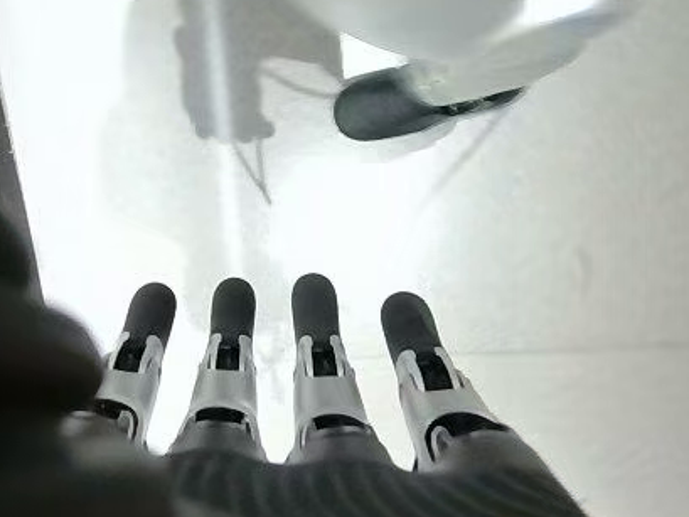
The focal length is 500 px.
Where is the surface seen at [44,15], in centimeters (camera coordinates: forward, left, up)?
(48.0, 30.3, 25.1)

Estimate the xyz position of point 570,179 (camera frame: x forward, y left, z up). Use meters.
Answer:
(0.572, -0.217, 0.076)

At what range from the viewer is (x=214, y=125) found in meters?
0.523

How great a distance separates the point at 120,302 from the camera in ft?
1.733

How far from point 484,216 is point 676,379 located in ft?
0.909

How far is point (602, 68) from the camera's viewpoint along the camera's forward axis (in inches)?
21.89

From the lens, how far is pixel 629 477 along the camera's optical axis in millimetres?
636

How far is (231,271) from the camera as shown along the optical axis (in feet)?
1.795

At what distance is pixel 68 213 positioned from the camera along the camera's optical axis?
506 millimetres

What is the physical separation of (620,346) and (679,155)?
19.7 centimetres

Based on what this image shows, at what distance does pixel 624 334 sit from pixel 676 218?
125 mm

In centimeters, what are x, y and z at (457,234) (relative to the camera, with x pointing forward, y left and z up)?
(57.0, -11.4, 2.3)

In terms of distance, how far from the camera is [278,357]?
0.568 m

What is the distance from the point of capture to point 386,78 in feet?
1.629

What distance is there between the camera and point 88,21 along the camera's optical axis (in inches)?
19.26

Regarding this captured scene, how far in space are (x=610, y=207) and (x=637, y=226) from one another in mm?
34

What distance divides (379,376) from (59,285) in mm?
379

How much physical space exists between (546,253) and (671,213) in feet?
0.392
